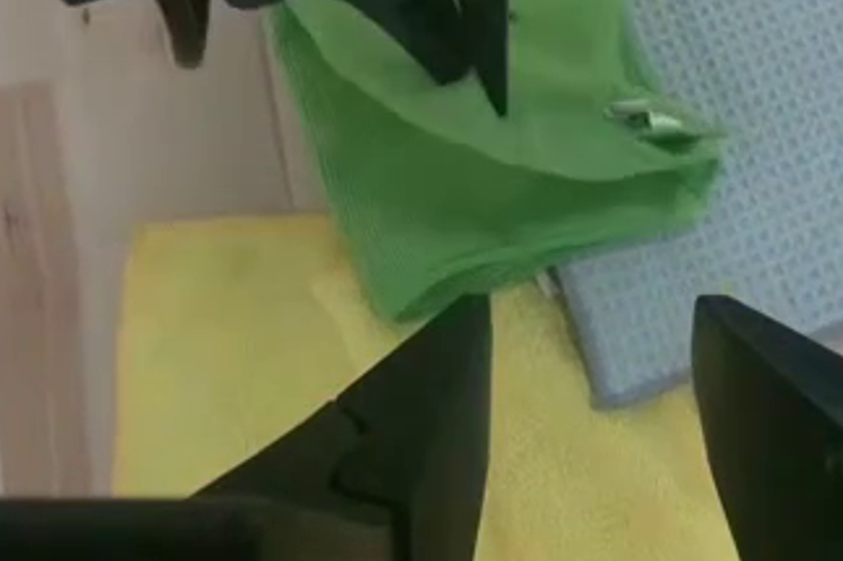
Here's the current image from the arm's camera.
**Question:** With x increasing rightward, is the step dx from the yellow towel at (251, 330) to the image centre positive? Answer in JSON.
**Answer:** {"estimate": "yes"}

**Question:** Turned upside down by a half turn, would the image show the yellow towel at (251, 330) in its right half? Answer in JSON.
**Answer:** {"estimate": "yes"}

